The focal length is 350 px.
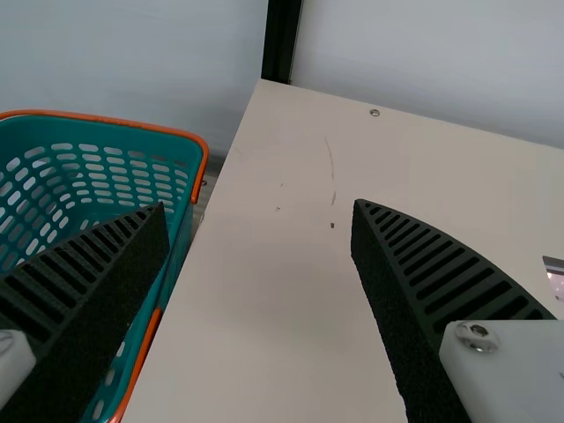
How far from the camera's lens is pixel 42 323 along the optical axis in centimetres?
7.3

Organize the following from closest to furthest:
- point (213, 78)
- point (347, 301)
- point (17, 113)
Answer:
point (347, 301) → point (17, 113) → point (213, 78)

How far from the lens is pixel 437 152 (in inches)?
17.73

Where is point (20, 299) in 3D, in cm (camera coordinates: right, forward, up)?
(-5.9, 7.7, -2.1)

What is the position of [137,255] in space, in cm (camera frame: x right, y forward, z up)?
(-4.5, 10.7, -1.5)

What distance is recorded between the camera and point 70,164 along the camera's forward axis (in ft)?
1.66

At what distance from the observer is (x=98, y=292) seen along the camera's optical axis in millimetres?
86

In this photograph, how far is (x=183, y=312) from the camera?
0.28 m

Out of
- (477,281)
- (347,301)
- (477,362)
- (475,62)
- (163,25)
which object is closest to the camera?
(477,362)

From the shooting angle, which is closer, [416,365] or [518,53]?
[416,365]

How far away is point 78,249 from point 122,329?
2.6 centimetres

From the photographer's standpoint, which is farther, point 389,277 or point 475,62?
point 475,62

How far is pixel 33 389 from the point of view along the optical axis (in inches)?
2.53

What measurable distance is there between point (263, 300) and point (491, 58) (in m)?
0.44

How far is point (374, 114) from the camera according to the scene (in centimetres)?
48.0

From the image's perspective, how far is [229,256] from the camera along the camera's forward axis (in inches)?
12.56

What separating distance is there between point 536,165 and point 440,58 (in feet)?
0.64

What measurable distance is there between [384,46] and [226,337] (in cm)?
42.4

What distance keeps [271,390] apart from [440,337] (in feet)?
0.73

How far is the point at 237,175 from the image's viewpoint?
378 millimetres

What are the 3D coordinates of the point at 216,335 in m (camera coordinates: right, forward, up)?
(-0.053, 0.276, -0.104)

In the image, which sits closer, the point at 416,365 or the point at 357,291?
the point at 416,365

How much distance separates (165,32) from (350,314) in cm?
47.8
